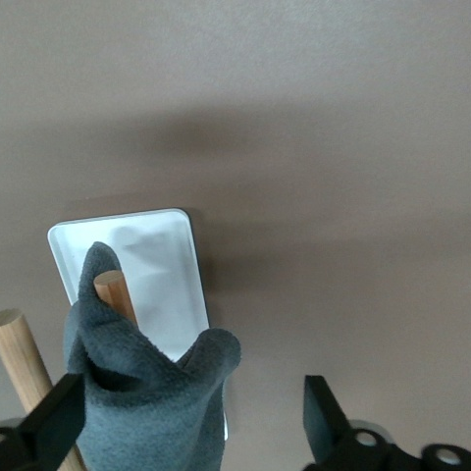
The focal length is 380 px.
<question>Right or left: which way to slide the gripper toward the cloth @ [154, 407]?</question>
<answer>left</answer>
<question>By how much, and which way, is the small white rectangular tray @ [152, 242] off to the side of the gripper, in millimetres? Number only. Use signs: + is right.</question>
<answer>-40</answer>
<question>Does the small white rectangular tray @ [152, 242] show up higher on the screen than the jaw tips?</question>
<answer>yes</answer>
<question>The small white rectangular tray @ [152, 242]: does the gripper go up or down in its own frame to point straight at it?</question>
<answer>up</answer>
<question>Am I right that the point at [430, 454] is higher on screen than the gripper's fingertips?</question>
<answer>no</answer>
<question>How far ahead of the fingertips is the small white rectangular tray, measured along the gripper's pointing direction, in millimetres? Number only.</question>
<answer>125</answer>
